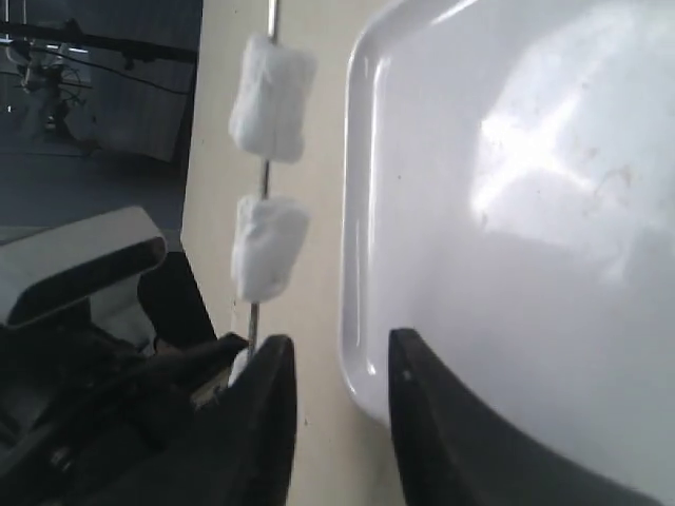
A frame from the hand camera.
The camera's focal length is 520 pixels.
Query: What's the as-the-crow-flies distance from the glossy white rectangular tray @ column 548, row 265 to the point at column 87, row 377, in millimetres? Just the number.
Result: 177
